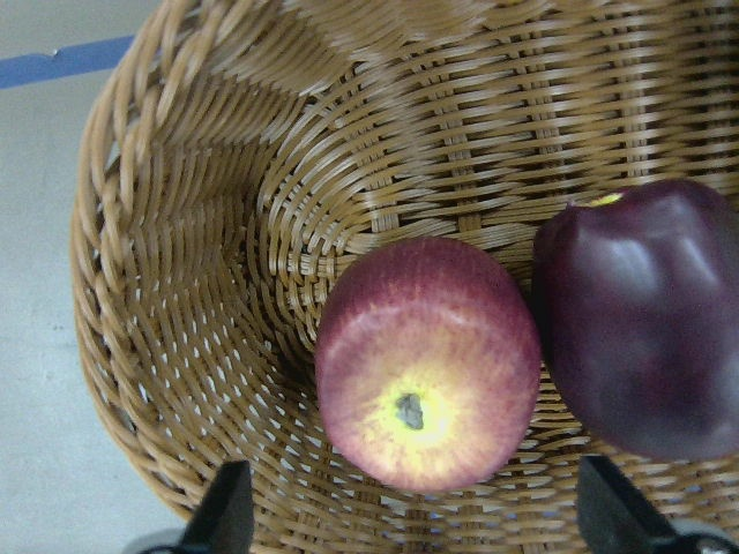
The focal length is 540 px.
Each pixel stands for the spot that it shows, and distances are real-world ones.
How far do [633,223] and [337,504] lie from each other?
0.477 ft

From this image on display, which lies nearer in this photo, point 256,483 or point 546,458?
point 256,483

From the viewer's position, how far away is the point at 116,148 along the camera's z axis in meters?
0.14

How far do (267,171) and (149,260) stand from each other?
59mm

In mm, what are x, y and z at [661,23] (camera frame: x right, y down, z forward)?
(104, -91, 192)

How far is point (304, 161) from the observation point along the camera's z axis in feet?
0.67

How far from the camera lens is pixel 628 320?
158 mm

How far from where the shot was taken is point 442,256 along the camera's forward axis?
16.4cm

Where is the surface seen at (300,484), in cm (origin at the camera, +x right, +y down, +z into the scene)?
(-2.7, 7.9, 20.5)

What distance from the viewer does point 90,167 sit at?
144mm

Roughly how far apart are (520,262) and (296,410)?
110mm

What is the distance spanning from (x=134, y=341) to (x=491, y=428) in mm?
111

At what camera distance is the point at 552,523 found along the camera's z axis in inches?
8.29

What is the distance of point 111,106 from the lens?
139 mm

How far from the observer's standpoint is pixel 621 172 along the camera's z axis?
8.19 inches

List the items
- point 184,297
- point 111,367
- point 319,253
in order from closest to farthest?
1. point 111,367
2. point 184,297
3. point 319,253

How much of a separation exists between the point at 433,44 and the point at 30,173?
0.16m

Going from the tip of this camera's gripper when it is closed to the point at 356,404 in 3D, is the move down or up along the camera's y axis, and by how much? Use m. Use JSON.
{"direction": "up", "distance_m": 0.020}

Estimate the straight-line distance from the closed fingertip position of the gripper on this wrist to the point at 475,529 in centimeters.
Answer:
7.0

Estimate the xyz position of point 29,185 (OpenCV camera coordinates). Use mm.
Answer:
(-136, -36, 212)

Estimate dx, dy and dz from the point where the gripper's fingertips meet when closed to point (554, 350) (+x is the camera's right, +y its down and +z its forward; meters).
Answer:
(0.049, -0.033, 0.018)

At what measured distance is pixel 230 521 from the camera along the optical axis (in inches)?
4.88

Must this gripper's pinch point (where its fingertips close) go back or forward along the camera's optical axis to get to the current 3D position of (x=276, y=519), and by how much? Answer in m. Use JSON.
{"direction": "forward", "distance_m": 0.032}

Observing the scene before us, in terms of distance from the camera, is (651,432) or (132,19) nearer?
(651,432)

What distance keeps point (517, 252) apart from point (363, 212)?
0.06 m

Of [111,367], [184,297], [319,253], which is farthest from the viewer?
[319,253]

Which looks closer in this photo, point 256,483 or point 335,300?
point 335,300
